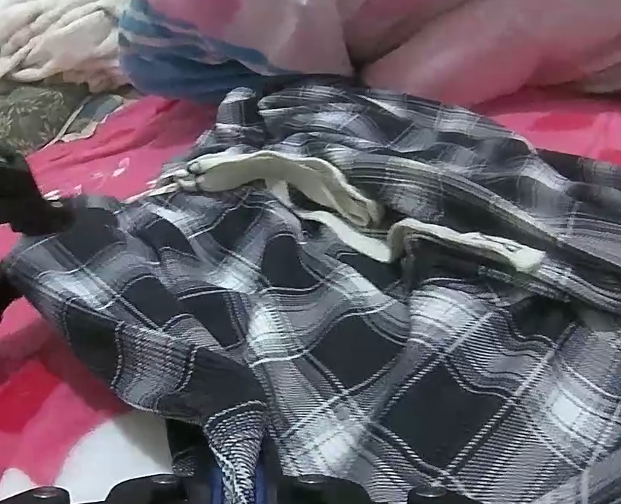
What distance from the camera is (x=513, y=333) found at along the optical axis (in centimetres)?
18.7

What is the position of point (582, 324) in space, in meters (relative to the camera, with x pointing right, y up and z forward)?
(0.101, -0.023, 0.184)

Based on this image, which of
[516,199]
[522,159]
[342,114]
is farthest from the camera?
[342,114]

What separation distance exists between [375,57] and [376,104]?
115 mm

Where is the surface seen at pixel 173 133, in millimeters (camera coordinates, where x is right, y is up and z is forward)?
(-153, 138, 601)

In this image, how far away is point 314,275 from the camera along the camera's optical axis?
9.43 inches

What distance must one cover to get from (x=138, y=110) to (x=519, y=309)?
710mm

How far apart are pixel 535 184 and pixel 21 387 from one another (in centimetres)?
26.5

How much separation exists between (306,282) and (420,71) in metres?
0.268

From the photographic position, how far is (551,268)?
195 mm

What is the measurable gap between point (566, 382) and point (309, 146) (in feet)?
0.706

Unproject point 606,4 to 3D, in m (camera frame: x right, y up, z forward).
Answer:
(0.221, 0.188, 0.332)

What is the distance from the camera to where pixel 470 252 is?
0.693 feet

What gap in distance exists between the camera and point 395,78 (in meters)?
0.457

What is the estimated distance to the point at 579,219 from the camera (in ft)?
0.674

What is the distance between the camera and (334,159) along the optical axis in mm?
302

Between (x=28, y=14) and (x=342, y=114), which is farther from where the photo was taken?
(x=28, y=14)

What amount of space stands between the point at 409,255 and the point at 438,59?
0.813 ft

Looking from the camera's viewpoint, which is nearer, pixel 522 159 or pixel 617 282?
pixel 617 282

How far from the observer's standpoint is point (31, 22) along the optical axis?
2.434ft

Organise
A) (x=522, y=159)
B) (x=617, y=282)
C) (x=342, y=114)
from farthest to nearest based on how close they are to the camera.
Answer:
(x=342, y=114)
(x=522, y=159)
(x=617, y=282)

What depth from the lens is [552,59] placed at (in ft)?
1.249

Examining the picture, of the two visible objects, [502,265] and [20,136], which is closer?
[502,265]
